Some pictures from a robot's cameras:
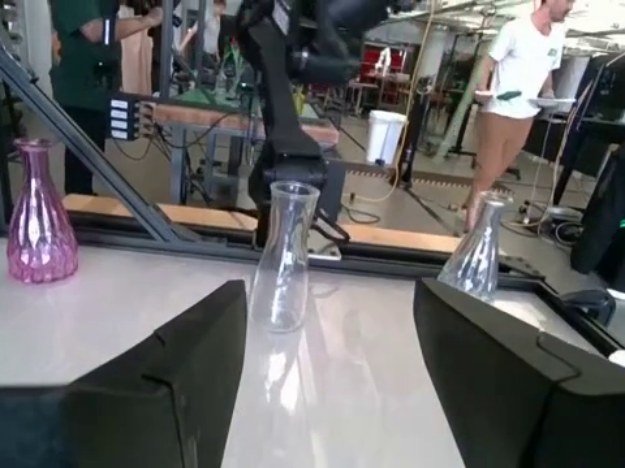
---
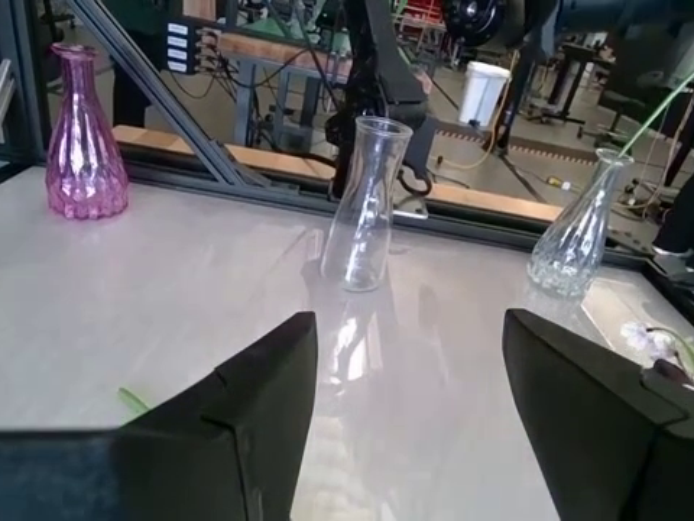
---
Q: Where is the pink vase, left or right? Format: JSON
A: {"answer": "left"}
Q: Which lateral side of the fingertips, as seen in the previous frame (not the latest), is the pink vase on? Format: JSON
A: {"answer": "left"}
